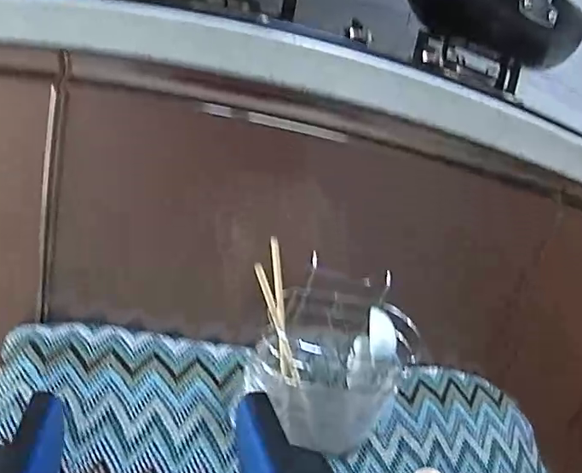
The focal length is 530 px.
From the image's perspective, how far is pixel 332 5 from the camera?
979mm

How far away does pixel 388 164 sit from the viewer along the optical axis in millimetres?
518

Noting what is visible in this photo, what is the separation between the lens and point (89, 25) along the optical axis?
0.402 metres

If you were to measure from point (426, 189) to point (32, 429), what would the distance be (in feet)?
1.626

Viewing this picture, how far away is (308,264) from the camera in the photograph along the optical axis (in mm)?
555

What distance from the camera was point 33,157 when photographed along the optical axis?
17.71 inches

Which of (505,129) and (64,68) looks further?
(505,129)

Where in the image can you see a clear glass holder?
(337, 377)

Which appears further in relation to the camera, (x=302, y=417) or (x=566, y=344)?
(x=566, y=344)

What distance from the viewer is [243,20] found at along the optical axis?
1.613 ft

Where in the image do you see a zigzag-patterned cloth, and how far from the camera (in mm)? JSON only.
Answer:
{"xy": [150, 377], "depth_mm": 492}

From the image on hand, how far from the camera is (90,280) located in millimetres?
520

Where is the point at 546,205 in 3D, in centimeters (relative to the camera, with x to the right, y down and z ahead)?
(31.1, -3.9, 57.5)

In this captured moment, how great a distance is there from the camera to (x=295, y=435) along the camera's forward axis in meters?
0.448

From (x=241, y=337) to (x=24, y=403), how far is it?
0.260m

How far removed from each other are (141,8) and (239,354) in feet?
1.215

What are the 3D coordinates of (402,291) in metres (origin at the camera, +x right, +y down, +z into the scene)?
(0.130, 0.060, 0.593)

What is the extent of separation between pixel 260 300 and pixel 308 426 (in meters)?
0.165

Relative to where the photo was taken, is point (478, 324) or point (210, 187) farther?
point (478, 324)
